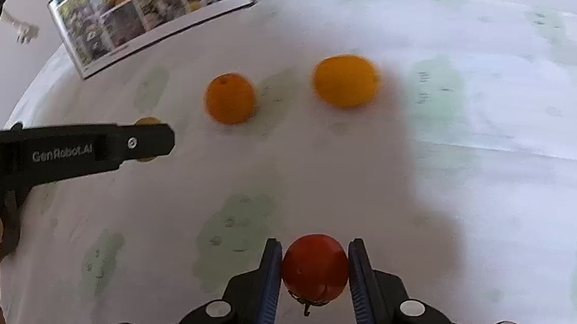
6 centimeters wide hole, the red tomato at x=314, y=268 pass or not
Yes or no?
Yes

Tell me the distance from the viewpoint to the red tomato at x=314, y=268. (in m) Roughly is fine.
Roughly 0.11 meters

